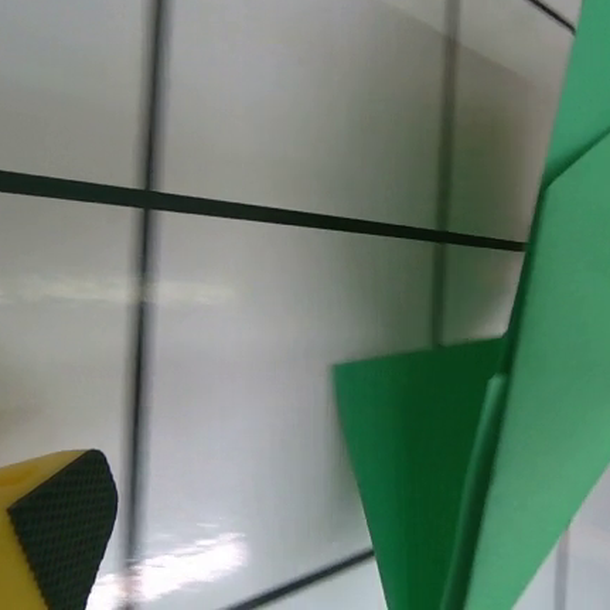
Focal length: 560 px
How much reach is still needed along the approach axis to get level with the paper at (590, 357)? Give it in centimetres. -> ~3.5 cm
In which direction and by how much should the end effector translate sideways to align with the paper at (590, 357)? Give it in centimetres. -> right: 4.7 cm
